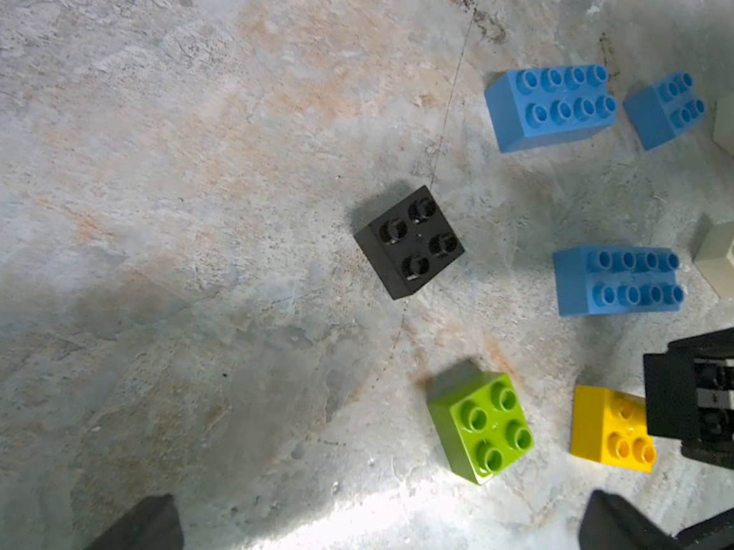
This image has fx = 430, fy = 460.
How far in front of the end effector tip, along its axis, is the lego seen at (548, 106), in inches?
6.3

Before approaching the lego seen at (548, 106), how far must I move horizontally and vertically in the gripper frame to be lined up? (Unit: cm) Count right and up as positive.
[8.4, 6.2]

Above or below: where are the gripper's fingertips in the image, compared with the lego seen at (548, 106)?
below

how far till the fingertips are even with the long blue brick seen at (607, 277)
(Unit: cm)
12.4

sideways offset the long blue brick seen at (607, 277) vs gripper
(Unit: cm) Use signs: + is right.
11.3

